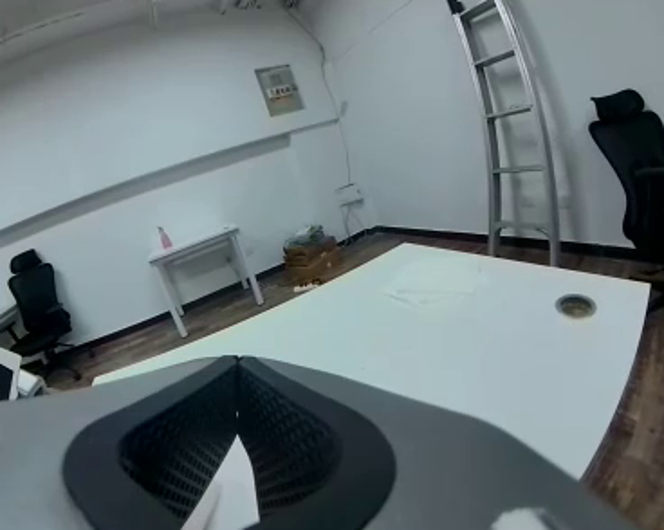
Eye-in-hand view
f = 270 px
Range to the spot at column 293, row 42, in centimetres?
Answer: It's about 214.4 centimetres away.
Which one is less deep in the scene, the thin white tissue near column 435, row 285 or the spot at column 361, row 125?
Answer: The closer one is the thin white tissue near column 435, row 285.
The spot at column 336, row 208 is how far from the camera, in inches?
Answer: 108.9 inches or so.
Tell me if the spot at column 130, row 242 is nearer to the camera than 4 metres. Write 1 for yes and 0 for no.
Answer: 1
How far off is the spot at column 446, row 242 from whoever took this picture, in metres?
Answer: Roughly 2.254 metres from the viewpoint.
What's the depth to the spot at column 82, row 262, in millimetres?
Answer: That's 1605 millimetres.
